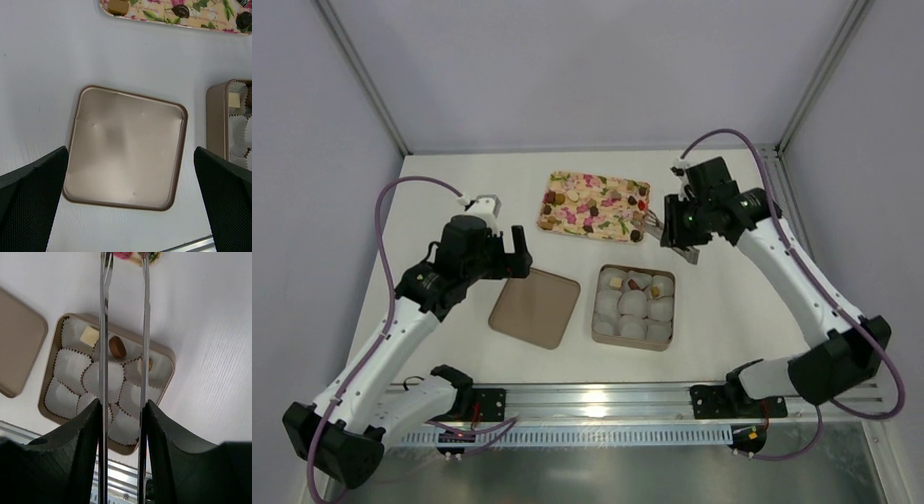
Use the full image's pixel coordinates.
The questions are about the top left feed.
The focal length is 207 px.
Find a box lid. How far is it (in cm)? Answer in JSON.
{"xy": [124, 146], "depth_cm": 34.2}
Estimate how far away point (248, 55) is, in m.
0.396
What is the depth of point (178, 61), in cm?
36.3
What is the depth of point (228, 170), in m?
0.097
